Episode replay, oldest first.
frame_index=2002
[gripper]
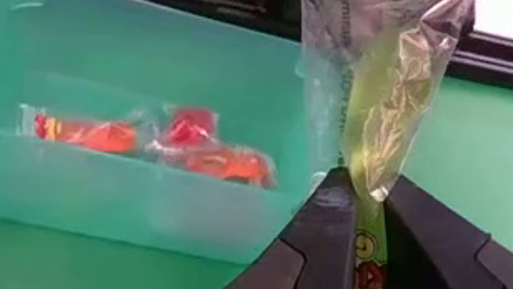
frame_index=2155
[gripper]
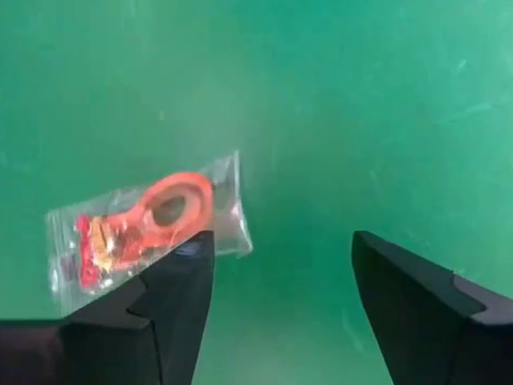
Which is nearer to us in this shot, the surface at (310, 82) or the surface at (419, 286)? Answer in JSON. {"value": "surface at (419, 286)"}
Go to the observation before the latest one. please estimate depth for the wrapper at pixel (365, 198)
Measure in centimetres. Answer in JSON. {"value_cm": 9.4}
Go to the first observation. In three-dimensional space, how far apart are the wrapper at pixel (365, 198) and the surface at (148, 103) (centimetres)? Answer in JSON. {"value_cm": 27.7}
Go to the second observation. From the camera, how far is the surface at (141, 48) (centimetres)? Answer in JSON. {"value_cm": 13.0}
